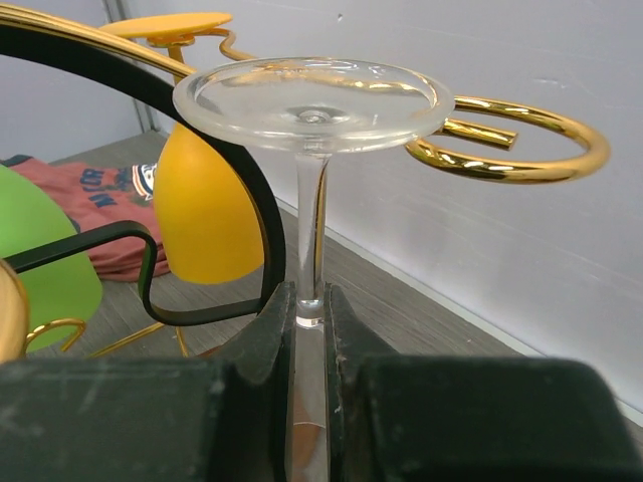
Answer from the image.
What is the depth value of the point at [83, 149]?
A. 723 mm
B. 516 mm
A. 723 mm
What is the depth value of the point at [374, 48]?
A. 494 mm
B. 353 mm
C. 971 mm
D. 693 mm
B. 353 mm
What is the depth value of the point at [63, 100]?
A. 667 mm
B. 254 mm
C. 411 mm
A. 667 mm
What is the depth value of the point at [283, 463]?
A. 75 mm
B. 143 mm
A. 75 mm
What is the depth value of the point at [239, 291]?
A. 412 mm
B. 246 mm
A. 412 mm
